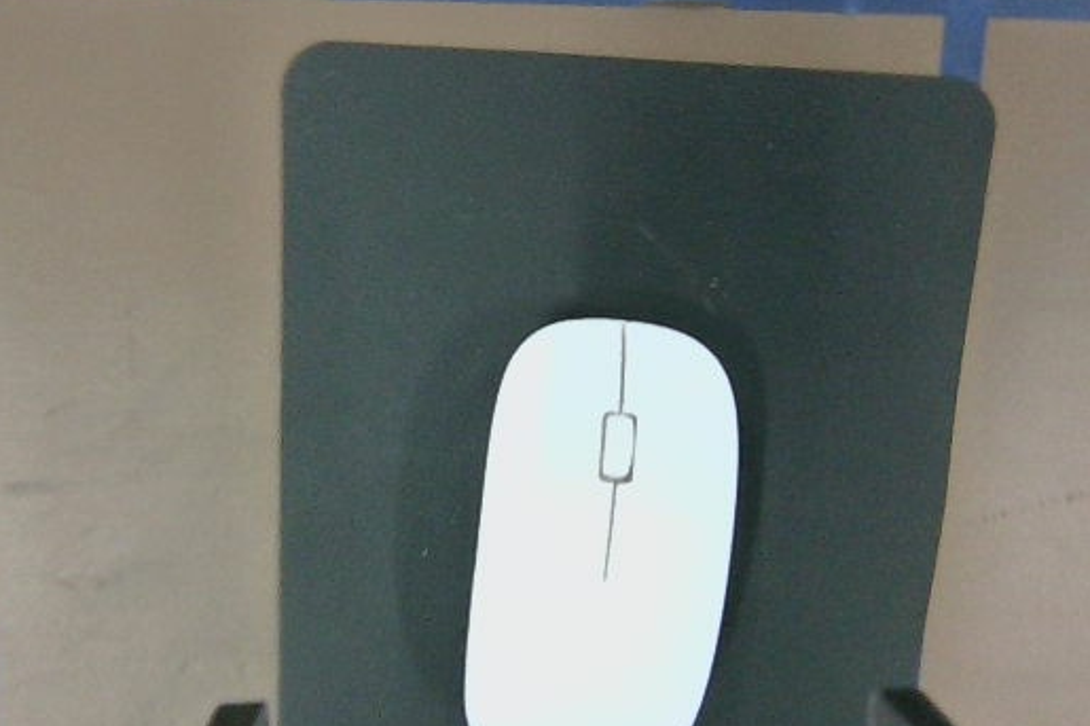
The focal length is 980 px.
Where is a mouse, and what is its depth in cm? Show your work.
Position in the image: (606, 521)
Endpoints: (479, 533), (730, 560)
Size in the image = √((730 - 479)² + (560 - 533)²) = 252 px
Real size ≈ 5.7 cm
Distance from the camera = focal length × real size / size in the image = 980 × 5.7 / 252 = 22.2 cm
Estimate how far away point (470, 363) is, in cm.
23.2
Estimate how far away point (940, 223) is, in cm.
23.0
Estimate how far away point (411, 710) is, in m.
0.249
